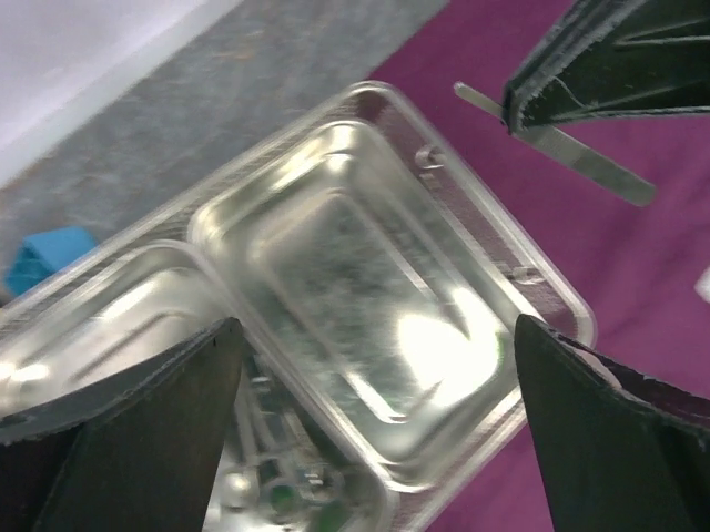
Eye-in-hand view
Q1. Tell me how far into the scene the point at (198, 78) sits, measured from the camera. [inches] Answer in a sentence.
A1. Relative to the camera, the point at (198, 78) sits at a depth of 15.8 inches.

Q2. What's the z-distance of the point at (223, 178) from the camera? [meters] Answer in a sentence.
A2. From the lens, the point at (223, 178) is about 0.316 meters away.

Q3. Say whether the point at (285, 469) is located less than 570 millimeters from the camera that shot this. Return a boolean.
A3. True

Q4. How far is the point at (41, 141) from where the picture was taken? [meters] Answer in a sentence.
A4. Along the camera's viewing axis, the point at (41, 141) is 0.370 meters out.

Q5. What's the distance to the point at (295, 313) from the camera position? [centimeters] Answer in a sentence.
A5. The estimated depth of the point at (295, 313) from the camera is 36.7 centimeters.

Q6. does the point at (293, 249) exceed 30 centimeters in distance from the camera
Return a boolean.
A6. True

